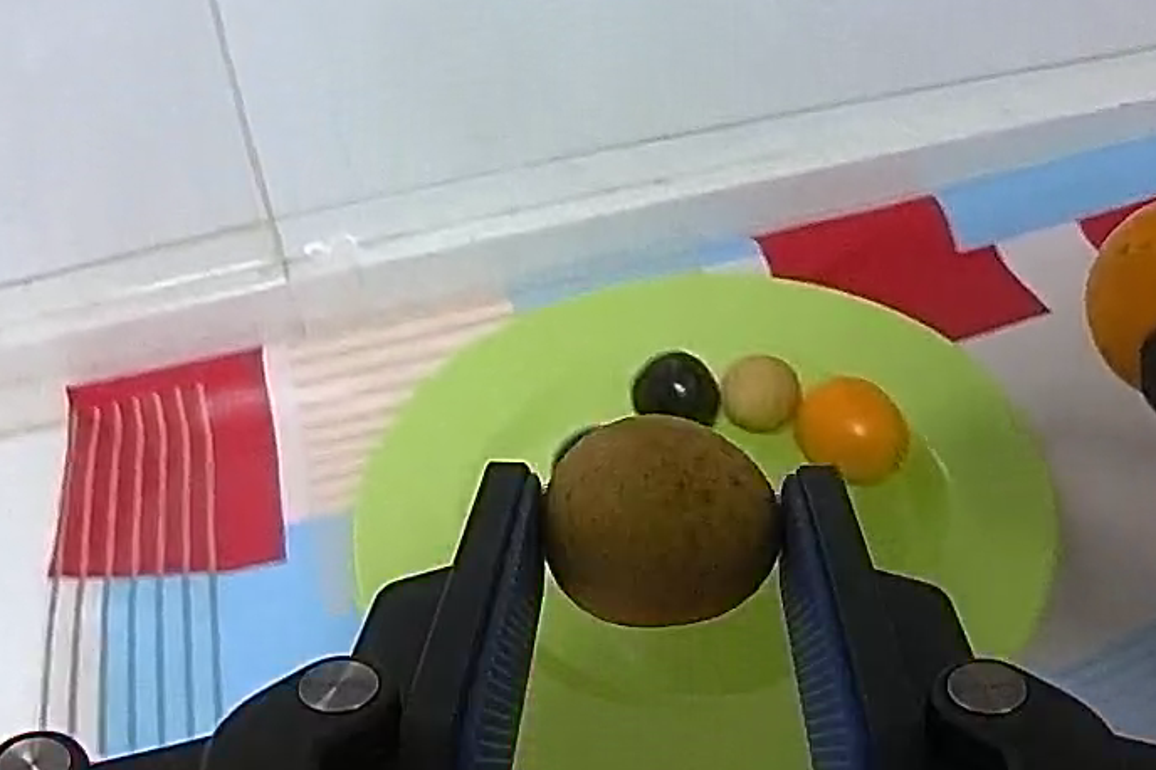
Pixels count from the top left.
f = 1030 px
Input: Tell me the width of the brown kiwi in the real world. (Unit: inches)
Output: around 1.0 inches
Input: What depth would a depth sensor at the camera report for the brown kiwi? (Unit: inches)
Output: around 4.3 inches
